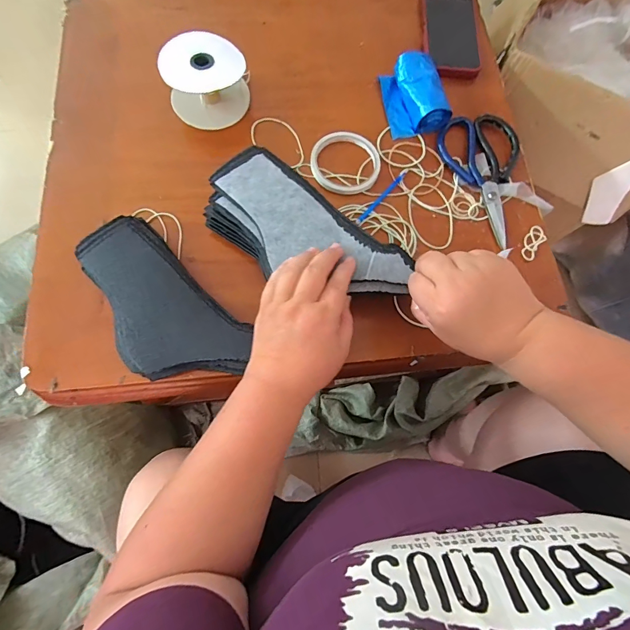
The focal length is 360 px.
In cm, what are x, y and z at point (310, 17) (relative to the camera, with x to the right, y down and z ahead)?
(-0.6, -43.6, 53.1)

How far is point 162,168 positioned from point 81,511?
19.01 inches

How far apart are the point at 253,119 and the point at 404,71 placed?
0.214 m

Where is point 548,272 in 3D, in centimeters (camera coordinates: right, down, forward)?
(28.7, -5.2, 44.7)

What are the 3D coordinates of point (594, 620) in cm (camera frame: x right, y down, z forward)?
(12.9, 14.1, 16.8)

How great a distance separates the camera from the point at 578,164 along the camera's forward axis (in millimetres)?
600

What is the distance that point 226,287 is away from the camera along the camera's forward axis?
0.409 meters

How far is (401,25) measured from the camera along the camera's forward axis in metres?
0.545

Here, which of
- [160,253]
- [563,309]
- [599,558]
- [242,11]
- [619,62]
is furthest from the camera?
[619,62]

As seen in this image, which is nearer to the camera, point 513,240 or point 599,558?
point 599,558

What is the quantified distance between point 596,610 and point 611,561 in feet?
0.121

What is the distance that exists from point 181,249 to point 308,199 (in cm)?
16.2

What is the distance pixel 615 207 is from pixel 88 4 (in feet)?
2.929

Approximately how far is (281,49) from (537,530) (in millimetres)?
614

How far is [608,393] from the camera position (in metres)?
0.267

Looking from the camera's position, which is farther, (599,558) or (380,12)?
(380,12)

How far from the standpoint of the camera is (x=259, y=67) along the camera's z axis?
0.504 meters

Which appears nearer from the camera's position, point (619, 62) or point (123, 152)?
point (123, 152)

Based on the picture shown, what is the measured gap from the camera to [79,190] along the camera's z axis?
430mm

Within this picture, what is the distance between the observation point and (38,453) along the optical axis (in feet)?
1.745

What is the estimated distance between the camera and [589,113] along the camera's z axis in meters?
0.546

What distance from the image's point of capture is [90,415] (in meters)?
0.574

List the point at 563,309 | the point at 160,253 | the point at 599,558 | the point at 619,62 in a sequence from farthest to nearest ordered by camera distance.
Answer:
the point at 619,62, the point at 563,309, the point at 160,253, the point at 599,558
